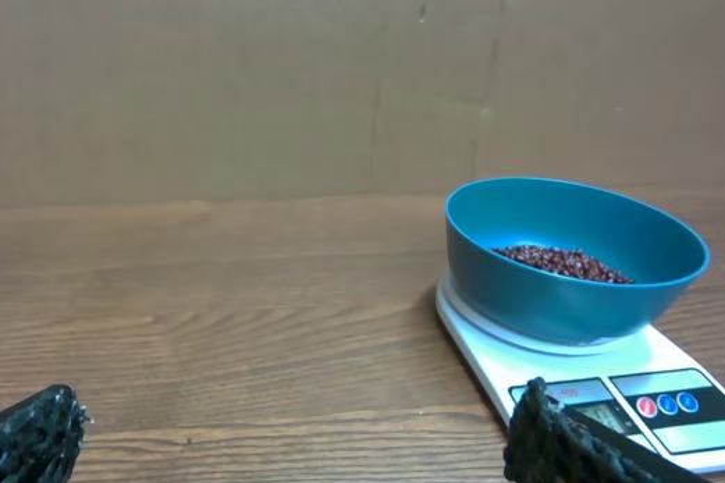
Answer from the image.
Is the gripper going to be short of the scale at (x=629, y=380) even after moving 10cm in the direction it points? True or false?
true
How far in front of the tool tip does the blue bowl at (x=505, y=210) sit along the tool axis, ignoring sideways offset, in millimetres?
approx. 305mm
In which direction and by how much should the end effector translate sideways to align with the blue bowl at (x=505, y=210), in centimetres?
right 18.1cm
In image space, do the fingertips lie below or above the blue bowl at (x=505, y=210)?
below
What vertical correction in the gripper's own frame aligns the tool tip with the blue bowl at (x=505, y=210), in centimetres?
down 7.1cm
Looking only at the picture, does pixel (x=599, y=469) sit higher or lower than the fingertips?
lower
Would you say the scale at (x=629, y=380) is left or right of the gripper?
right
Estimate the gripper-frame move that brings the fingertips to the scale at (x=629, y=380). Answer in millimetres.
right 221mm, then down 138mm, then forward 162mm
